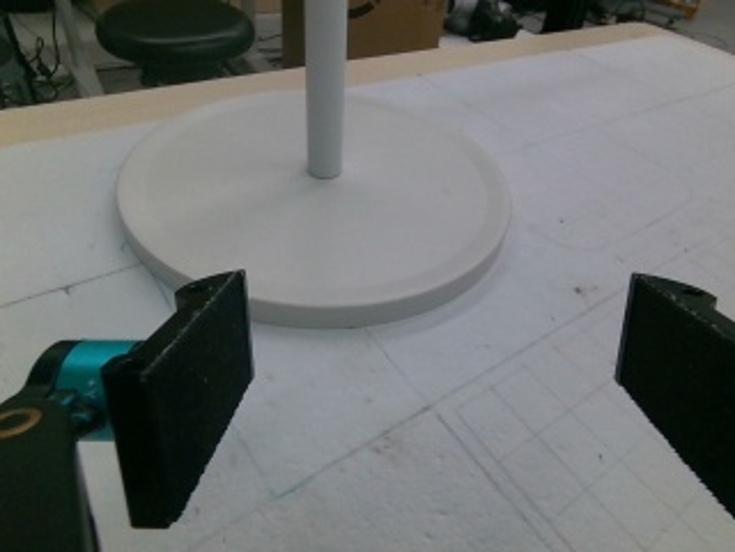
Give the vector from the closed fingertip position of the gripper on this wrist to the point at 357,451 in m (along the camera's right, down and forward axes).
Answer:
(-0.017, 0.052, 0.057)

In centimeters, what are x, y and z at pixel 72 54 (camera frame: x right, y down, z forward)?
(-96.9, -73.0, 166.6)

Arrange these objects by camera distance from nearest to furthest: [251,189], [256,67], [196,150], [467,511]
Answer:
[467,511], [251,189], [196,150], [256,67]

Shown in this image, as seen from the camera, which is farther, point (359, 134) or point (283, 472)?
point (359, 134)

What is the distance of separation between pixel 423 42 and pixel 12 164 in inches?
71.84

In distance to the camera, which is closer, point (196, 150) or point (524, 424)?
point (524, 424)

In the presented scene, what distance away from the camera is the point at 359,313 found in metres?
0.208

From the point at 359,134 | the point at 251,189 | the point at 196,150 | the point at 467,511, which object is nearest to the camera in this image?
the point at 467,511

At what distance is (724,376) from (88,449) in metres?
0.174

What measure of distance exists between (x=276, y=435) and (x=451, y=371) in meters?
0.072

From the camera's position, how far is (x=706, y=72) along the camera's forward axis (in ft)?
1.691

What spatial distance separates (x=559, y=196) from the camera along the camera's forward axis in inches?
11.91

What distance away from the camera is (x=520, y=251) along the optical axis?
10.21 inches

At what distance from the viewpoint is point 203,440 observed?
82mm

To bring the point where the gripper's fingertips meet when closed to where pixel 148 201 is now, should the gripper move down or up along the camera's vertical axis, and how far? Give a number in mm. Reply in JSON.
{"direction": "up", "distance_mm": 44}

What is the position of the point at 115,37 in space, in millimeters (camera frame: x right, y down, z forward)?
(-482, -456, 969)

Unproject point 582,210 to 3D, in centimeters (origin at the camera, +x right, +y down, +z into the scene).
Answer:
(12.9, -3.9, 29.3)

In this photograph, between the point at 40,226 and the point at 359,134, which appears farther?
the point at 359,134

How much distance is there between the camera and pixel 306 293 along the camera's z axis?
208mm

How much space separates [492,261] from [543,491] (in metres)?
0.114

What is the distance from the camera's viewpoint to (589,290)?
241 millimetres

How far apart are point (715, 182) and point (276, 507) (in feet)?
1.156

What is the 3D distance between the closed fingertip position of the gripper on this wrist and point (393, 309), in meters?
0.100

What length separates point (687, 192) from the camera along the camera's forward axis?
1.059ft

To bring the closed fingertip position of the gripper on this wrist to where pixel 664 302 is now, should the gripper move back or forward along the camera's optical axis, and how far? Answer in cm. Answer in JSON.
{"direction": "back", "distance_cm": 2.6}

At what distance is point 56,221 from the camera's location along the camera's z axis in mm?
242

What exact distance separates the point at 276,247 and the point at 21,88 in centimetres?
149.2
